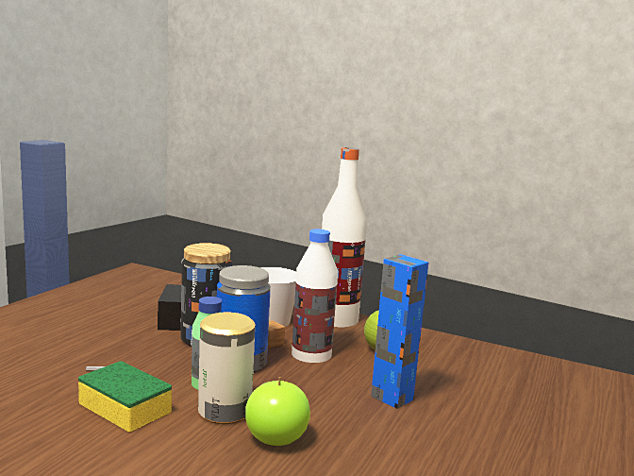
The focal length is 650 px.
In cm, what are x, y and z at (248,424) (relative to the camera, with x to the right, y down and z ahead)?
(-7.8, 21.1, 73.4)

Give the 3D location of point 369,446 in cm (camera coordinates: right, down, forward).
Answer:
(6.1, 24.3, 75.8)

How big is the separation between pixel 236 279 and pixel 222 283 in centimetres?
2.7

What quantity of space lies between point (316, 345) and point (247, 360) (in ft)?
0.670

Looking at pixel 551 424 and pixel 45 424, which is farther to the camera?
pixel 551 424

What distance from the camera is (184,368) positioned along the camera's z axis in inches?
36.22

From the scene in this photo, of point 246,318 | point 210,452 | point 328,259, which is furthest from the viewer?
point 328,259

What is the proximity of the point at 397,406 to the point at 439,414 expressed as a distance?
0.178 feet

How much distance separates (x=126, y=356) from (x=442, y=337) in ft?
1.684

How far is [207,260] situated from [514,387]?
48.2cm

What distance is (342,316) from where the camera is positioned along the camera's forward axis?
1.107m

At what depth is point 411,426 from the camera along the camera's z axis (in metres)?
0.808

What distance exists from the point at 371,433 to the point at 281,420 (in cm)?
13.1

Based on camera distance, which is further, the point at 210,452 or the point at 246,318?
the point at 246,318

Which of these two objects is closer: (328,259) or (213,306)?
(213,306)

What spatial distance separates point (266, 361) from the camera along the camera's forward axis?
3.080 ft

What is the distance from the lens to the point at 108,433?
2.456ft

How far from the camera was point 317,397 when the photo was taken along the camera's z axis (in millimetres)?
865

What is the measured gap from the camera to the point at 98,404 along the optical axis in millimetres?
778

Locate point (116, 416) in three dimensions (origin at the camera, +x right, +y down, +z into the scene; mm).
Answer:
(-235, 210, 760)

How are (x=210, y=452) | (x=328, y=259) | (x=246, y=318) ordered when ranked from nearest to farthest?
(x=210, y=452) < (x=246, y=318) < (x=328, y=259)

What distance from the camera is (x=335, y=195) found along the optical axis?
3.552ft

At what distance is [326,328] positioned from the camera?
961 mm
